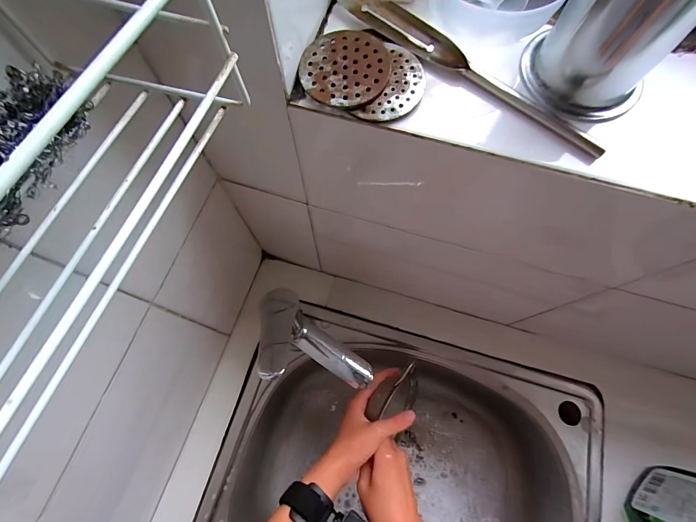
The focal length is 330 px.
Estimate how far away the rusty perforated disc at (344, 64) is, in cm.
21.1
